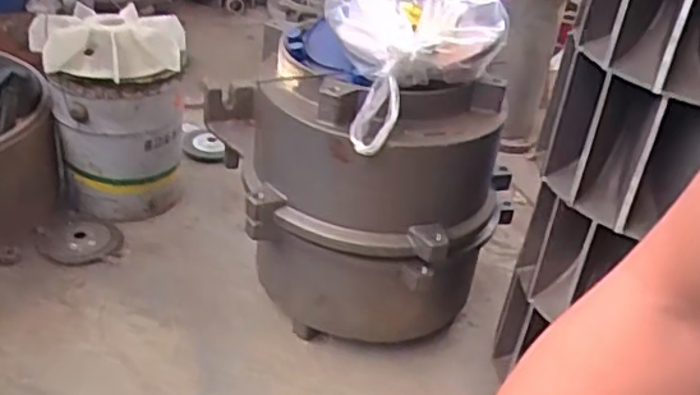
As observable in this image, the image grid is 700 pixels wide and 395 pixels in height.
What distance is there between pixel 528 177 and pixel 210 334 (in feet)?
2.231

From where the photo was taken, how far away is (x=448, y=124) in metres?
0.699

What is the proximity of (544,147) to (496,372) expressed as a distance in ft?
0.892

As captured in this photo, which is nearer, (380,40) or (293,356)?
(380,40)

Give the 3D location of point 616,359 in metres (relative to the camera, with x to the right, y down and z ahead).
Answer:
(0.140, 0.086, 0.377)

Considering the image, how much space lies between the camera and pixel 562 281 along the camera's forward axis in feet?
2.357

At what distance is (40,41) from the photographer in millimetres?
878

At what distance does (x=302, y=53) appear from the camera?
73.1 cm

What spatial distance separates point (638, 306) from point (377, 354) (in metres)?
0.468

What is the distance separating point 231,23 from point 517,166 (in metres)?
0.837

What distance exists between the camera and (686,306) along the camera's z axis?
0.351 m

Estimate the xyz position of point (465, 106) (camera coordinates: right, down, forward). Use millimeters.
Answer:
(119, -93, 730)

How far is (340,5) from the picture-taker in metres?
0.728

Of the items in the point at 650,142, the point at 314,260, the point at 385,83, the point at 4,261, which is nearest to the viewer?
the point at 650,142

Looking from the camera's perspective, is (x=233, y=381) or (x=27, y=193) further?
(x=27, y=193)

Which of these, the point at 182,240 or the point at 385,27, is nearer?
the point at 385,27

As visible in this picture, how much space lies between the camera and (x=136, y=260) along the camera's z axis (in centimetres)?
90.9

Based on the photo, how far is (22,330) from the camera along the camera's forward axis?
788 mm

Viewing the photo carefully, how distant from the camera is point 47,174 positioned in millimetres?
916

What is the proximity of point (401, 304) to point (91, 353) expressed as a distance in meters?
0.334

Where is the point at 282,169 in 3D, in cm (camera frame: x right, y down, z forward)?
(-6.6, -2.8, 71.0)

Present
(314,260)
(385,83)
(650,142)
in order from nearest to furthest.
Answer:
(650,142) < (385,83) < (314,260)

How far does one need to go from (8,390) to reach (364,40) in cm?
49.6
